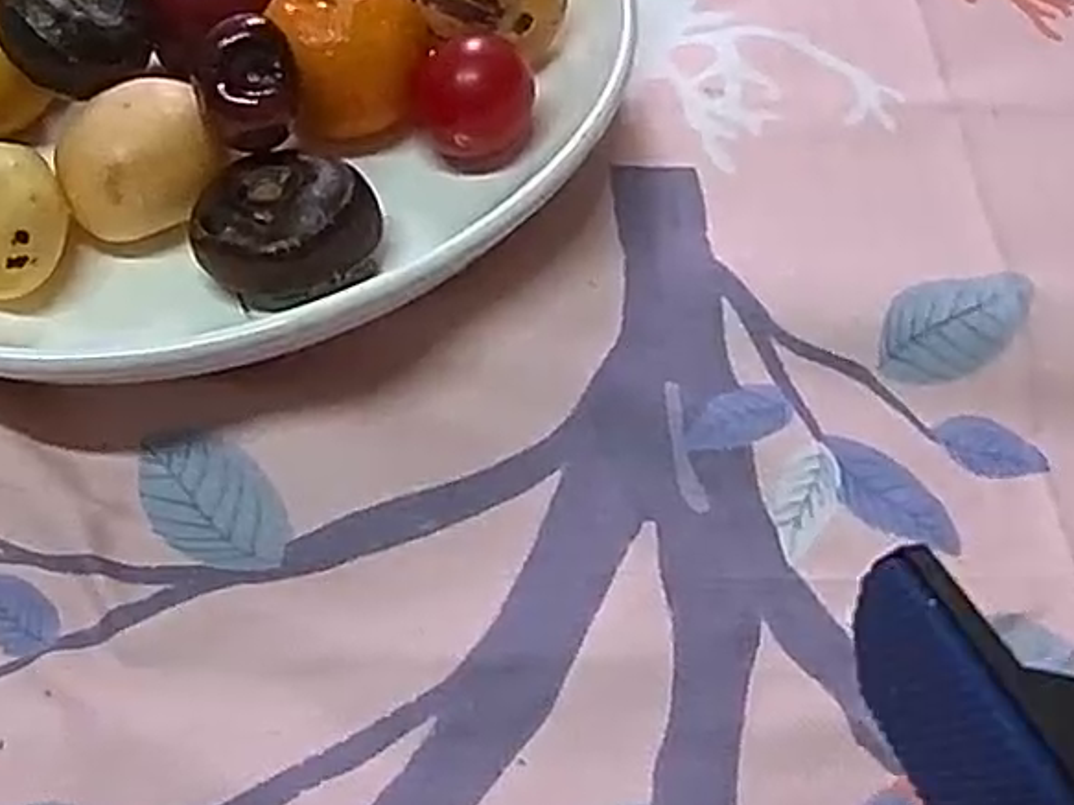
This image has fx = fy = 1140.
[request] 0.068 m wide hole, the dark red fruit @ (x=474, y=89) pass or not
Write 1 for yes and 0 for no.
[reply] 1
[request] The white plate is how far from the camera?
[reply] The white plate has a depth from the camera of 0.269 m.
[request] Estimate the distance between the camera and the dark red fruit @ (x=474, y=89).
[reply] The camera depth at the dark red fruit @ (x=474, y=89) is 0.280 m.
